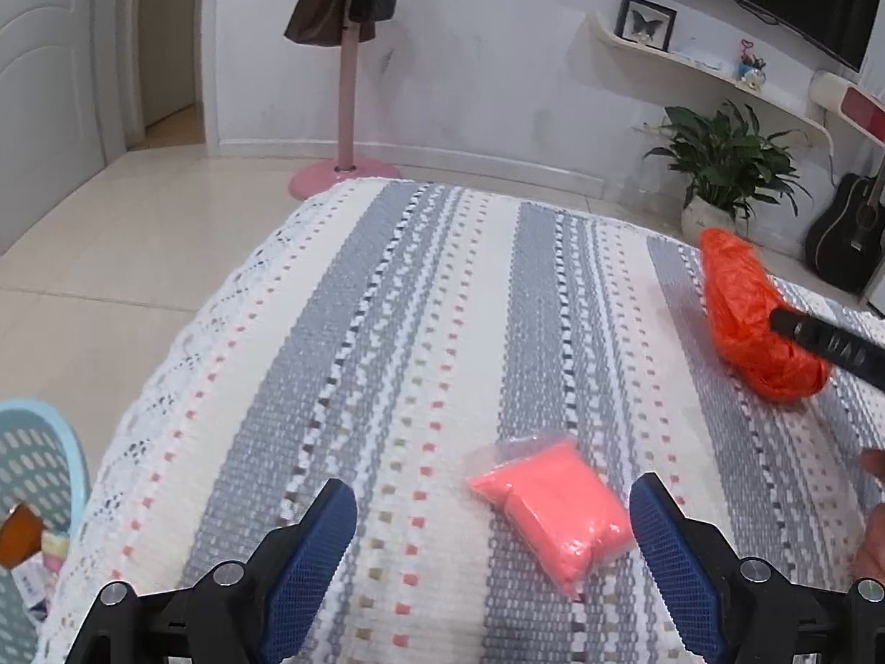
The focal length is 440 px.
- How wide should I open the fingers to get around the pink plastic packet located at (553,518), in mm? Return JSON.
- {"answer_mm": 40}
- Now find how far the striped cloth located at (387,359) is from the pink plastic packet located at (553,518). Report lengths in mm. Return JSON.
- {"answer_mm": 121}
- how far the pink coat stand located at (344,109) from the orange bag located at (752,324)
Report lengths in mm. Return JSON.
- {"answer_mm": 1279}
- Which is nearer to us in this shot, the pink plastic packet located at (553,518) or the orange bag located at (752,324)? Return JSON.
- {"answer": "pink plastic packet"}
